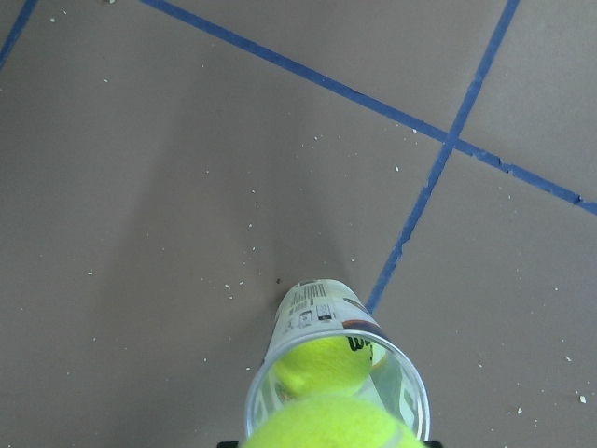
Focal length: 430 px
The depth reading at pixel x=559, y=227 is 15.2in.
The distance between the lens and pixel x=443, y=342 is 15.3in.
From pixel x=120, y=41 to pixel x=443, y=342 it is 15.7in.
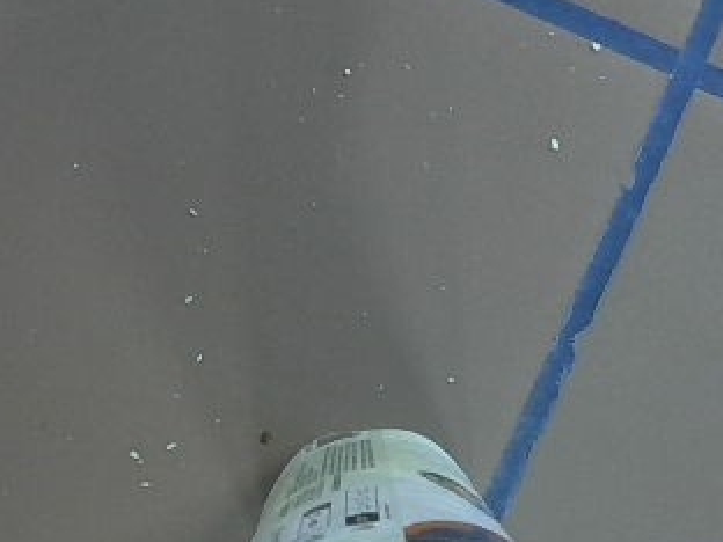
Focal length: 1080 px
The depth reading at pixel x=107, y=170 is 15.1in.
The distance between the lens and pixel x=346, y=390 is 15.0in.
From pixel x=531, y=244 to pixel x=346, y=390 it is 3.3in.
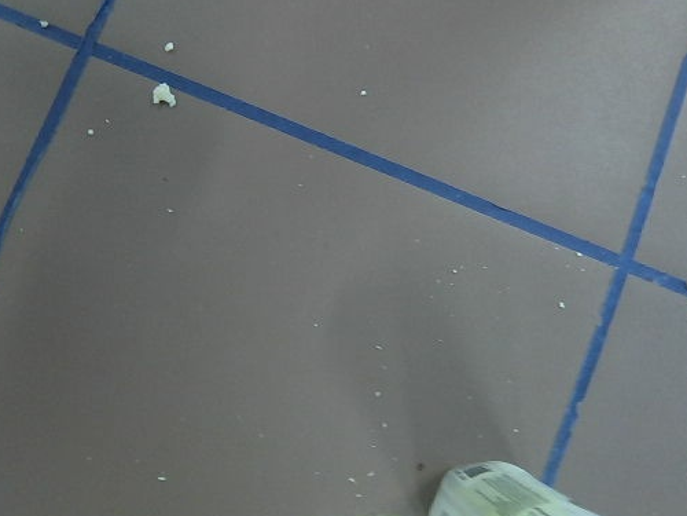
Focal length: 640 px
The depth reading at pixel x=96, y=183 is 16.5in.
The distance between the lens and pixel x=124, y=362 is 16.1in.
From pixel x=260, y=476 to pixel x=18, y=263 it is 8.3in.
